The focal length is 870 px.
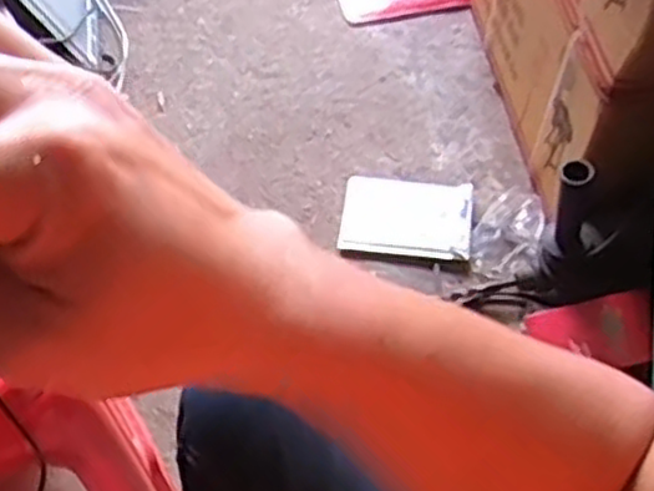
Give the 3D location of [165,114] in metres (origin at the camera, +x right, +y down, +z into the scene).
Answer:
(-0.250, -0.203, 1.336)

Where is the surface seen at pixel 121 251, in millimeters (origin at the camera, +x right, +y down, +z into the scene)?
(-47, 1, 197)

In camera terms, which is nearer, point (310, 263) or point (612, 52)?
point (310, 263)

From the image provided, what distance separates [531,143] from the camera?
126.1cm

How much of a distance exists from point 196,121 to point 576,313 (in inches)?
24.94

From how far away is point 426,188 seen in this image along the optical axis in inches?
48.98

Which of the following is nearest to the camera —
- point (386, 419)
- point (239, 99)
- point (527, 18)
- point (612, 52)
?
point (386, 419)

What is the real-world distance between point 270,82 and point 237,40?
10.7cm

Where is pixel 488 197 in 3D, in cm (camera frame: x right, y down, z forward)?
(22.7, -6.7, 123.7)

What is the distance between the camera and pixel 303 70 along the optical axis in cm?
140.1

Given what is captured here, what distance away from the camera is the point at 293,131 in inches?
52.81

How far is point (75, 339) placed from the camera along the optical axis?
0.199m

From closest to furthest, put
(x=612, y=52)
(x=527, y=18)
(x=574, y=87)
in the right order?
(x=612, y=52)
(x=574, y=87)
(x=527, y=18)

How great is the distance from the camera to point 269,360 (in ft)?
0.793

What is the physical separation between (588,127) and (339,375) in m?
0.866

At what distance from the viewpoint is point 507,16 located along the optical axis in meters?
1.319

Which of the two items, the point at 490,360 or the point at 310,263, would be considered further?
the point at 490,360

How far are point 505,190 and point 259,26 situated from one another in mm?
493

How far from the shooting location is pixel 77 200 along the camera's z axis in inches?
7.35

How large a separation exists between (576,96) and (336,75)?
17.21 inches

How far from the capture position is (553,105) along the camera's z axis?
45.48 inches

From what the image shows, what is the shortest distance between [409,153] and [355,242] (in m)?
0.187

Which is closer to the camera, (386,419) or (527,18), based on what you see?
(386,419)
